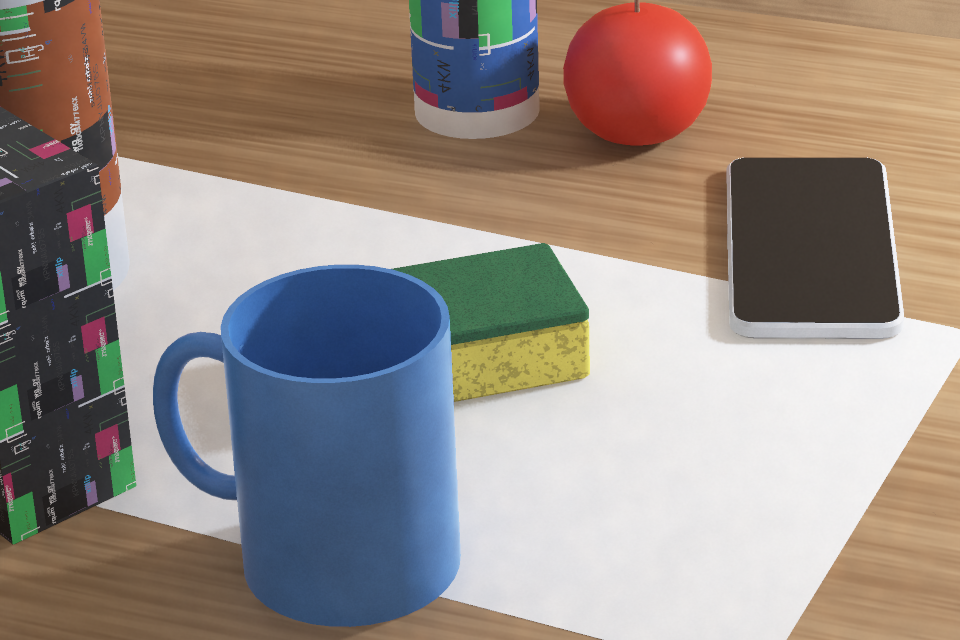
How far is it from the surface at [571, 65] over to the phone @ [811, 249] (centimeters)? 16.9
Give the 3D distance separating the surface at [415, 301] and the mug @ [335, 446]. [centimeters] 7.9
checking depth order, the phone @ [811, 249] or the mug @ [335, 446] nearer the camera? mug
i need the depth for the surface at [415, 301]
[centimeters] 107.0
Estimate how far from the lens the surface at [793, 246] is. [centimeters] 128.6
